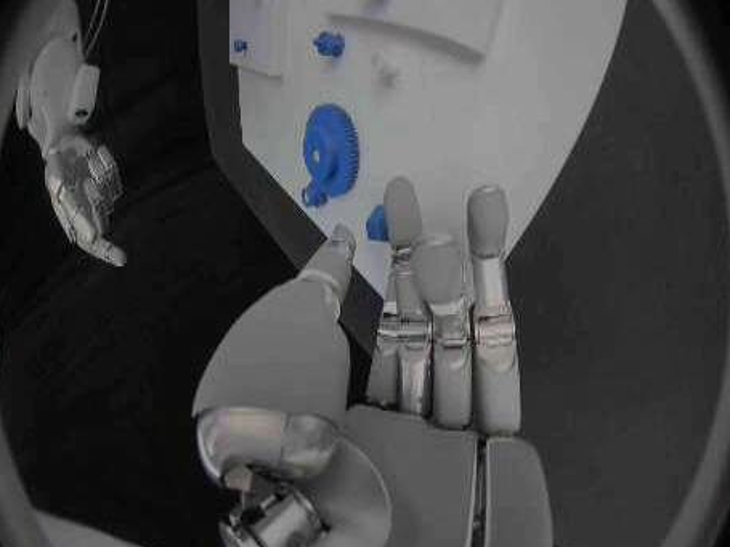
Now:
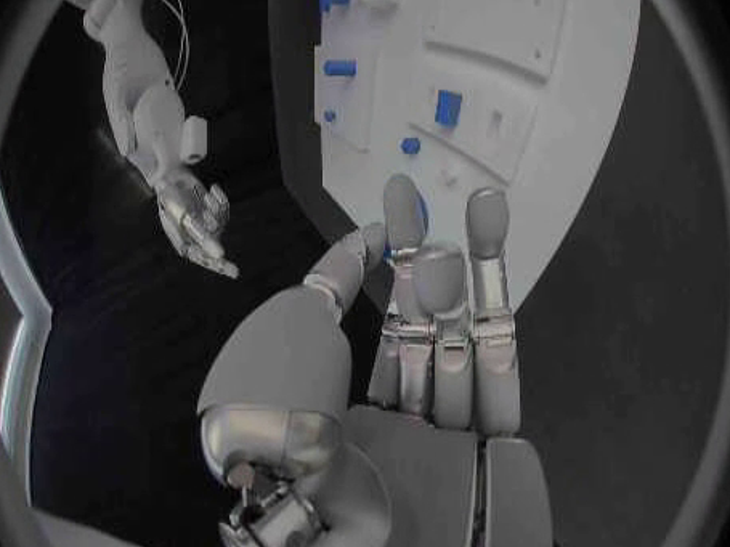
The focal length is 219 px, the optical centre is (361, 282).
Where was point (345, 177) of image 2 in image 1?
[263, 123]
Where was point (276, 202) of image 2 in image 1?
[212, 183]
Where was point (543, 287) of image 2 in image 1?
[540, 223]
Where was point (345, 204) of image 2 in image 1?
[266, 158]
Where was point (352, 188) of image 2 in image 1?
[270, 135]
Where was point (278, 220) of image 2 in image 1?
[213, 201]
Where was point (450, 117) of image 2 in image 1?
out of view
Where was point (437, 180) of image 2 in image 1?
[369, 84]
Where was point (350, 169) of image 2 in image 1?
[267, 110]
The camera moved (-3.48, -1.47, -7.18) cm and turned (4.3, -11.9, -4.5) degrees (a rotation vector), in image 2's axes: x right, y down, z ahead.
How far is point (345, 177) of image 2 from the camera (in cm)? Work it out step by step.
In image 1: (263, 123)
Lens distortion: too large to triangulate
Estimated depth ≈ 33.7 cm
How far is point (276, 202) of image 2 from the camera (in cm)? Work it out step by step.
In image 1: (212, 183)
Lens distortion: too large to triangulate
Estimated depth ≈ 103.6 cm
